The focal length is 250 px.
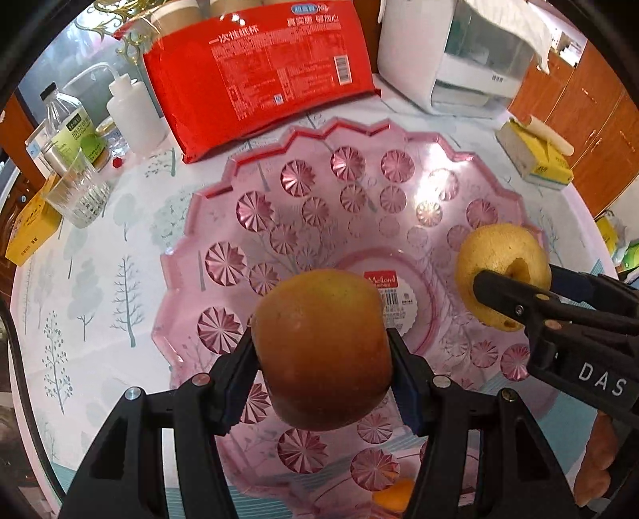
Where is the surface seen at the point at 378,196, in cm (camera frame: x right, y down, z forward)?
(5.1, -6.3, 19.7)

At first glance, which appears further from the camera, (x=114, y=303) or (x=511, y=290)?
(x=114, y=303)

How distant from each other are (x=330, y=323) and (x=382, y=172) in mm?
159

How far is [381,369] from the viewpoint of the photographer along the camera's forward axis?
0.081m

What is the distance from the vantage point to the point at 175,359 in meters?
0.103

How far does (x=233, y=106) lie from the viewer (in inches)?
8.06

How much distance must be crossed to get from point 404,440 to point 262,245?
6.34 inches

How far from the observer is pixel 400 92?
305mm

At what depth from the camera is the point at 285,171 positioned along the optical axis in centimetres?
17.2

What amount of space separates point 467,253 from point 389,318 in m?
0.076

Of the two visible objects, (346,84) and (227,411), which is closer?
(227,411)

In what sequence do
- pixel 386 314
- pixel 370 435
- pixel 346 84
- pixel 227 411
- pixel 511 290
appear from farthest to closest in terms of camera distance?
pixel 346 84
pixel 386 314
pixel 370 435
pixel 511 290
pixel 227 411

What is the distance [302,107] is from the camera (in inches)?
9.77

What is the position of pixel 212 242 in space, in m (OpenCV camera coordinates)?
(-0.067, -0.018, 0.144)

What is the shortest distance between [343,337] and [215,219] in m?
0.115

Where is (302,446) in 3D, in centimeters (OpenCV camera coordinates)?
(-0.9, 9.4, 10.8)

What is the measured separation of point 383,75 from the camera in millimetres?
312

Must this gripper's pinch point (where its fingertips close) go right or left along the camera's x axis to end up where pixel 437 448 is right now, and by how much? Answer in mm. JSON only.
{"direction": "right", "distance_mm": 31}

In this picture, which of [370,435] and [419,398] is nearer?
[419,398]

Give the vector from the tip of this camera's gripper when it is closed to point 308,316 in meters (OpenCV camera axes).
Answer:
(-0.003, -0.020, -0.051)

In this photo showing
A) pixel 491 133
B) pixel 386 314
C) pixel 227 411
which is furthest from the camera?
pixel 491 133

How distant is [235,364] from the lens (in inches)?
3.21

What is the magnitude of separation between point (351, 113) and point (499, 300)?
0.302 metres

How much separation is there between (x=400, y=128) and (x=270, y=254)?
0.490 ft

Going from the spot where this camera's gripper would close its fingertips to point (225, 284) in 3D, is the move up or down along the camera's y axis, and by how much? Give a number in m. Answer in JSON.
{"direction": "up", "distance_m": 0.026}

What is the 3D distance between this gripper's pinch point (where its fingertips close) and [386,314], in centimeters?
6.9

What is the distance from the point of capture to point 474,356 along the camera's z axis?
148mm
